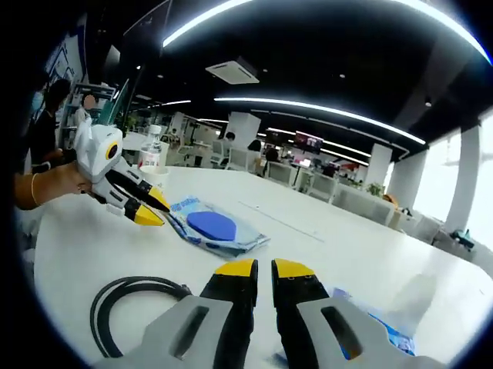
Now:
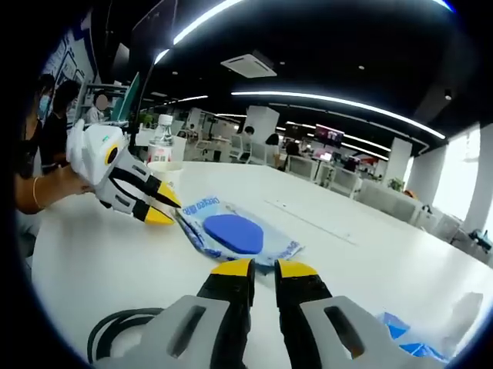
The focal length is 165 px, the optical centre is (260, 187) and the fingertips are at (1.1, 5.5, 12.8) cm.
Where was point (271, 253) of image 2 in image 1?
[242, 241]
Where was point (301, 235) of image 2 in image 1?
[271, 232]
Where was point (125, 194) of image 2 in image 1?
[119, 192]
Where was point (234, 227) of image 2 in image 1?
[212, 221]
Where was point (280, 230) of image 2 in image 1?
[250, 225]
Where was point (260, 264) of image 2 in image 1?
[232, 248]
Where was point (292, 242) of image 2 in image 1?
[260, 234]
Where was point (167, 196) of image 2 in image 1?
[157, 198]
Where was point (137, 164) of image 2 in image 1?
[131, 169]
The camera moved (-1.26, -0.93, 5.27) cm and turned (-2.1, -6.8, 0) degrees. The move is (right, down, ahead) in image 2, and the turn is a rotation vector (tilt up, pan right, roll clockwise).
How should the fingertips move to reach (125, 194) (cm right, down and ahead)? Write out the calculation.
Same point in image 1: (119, 192)
Lens distortion: too large to triangulate
Depth ~ 18.1 cm
Right of the camera ~ -19.9 cm
Down from the camera ~ 1.1 cm
Offset = (right, down, depth) - fingertips = (-19.9, 1.1, 18.1) - (1.1, 5.5, 12.8) = (-21.0, -4.4, 5.3) cm
Between the fingers? no
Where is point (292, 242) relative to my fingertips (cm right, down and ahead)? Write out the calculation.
Same point in image 1: (260, 234)
Lens distortion: too large to triangulate
Depth ~ 28.0 cm
Right of the camera ~ 5.7 cm
Down from the camera ~ 9.9 cm
Offset = (right, down, depth) - fingertips = (5.7, 9.9, 28.0) - (1.1, 5.5, 12.8) = (4.6, 4.4, 15.2) cm
Between the fingers? no
